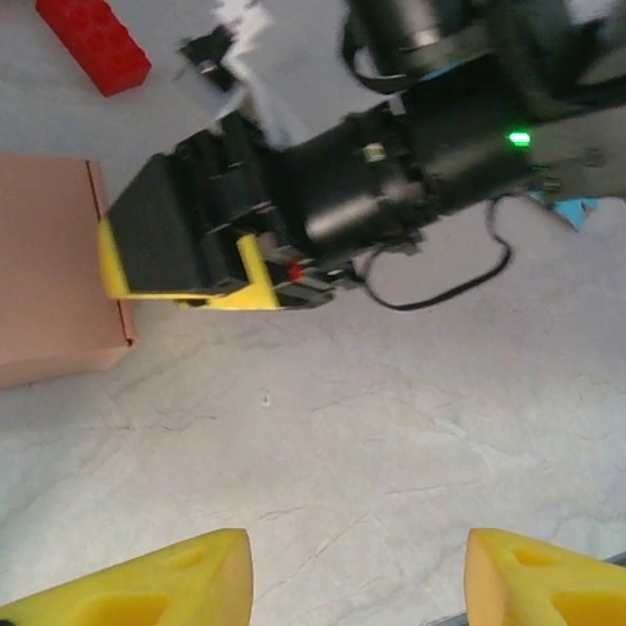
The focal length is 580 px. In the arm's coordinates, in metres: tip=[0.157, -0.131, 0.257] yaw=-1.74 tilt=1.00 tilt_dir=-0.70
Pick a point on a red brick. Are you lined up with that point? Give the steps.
Red brick: at (92, 37)
Going straight down, the gripper lands at: (43, 561)
Gap right in the picture ≈ -0.028 m (as if seen from straight overhead; perspective puts the point's pixel right of the landing spot)
Gap up in the picture ≈ 0.289 m
Picture right, in the arm's axes = (cos(yaw), sin(yaw)) = (cos(-1.74), sin(-1.74)) = (-0.168, -0.986)
Picture up, in the arm's axes = (-sin(yaw), cos(yaw)) = (0.986, -0.168)
Move = gap right · picture right + gap up · picture up = -0.028 · (-0.168, -0.986) + 0.289 · (0.986, -0.168) = (0.290, -0.021) m
Target = tip + move = (0.157, -0.131) + (0.290, -0.021) = (0.447, -0.152) m
Distance to move = √(0.290² + (-0.021)²) = 0.291 m
Lined up (within 0.02 m)? 0.291 ≥ 0.02, so no
